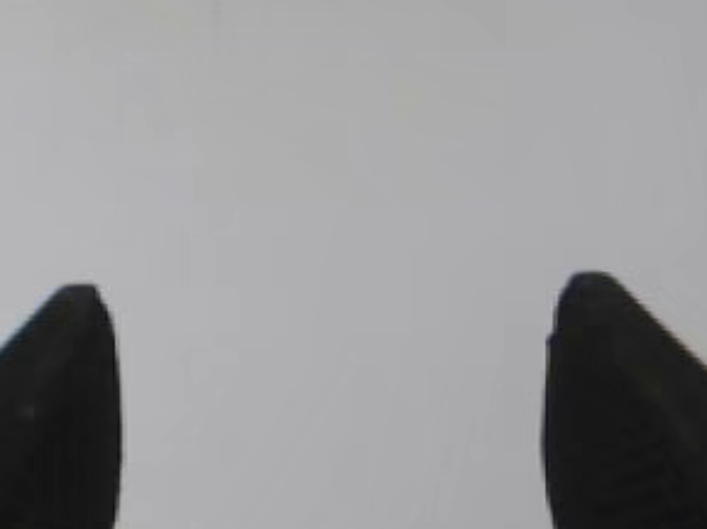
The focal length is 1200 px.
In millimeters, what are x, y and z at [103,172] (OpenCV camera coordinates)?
(-83, -30, 396)

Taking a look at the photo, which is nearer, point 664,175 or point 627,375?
point 627,375

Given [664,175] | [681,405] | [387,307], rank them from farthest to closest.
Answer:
[664,175]
[387,307]
[681,405]

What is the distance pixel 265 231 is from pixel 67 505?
288 millimetres

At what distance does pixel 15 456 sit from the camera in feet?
0.29

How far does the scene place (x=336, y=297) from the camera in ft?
1.24

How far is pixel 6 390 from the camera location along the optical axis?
96mm

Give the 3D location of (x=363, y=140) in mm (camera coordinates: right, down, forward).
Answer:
(3, -42, 410)

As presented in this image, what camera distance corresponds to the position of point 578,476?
0.368ft

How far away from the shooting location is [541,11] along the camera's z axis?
448 millimetres

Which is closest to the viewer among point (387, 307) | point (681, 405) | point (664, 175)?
point (681, 405)

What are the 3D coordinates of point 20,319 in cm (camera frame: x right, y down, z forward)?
(-10.0, 1.6, 36.7)

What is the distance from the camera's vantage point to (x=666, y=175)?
0.41 metres

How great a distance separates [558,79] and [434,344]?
11.9 cm

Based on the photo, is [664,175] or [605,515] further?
[664,175]

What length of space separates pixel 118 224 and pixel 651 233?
0.17m

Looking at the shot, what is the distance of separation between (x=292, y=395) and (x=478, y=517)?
0.207ft

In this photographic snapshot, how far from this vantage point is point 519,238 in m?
0.39

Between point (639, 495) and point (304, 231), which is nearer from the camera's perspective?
point (639, 495)

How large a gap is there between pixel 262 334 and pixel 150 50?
0.398ft

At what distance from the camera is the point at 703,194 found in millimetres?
408

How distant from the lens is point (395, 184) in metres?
0.40

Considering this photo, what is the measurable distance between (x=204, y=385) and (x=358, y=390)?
0.04m
